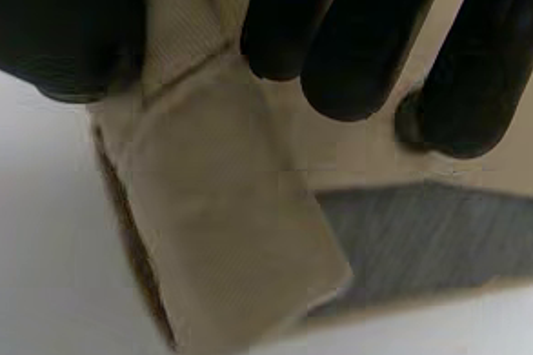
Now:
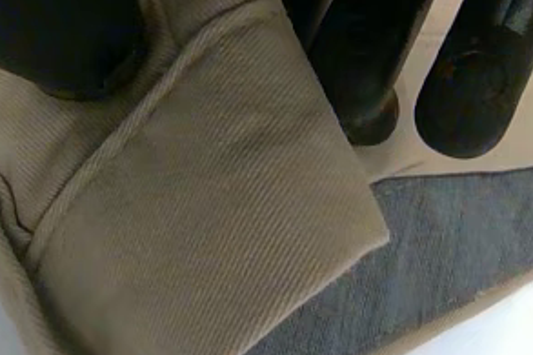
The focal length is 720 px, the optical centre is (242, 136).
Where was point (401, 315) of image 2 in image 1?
[427, 280]
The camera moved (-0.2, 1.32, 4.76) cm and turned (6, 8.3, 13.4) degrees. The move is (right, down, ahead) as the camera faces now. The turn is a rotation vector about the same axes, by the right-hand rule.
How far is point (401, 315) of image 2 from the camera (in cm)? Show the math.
In image 1: (427, 280)
Lens distortion: small
With the camera's turn undone = (427, 280) rotated by (-6, -8.3, -13.4) degrees = (359, 319)
Disparity in x = 359 - 401 = -42 px
Pixels from centre = 359 - 242 = 117 px
Depth = (focal length * move right - pixels from centre * move ahead) / disparity = (720 * (-0.2) - 117 * 4.76) / (-42) = (-144 - 556.92) / (-42) = -700.92 / (-42) = 16.7 cm
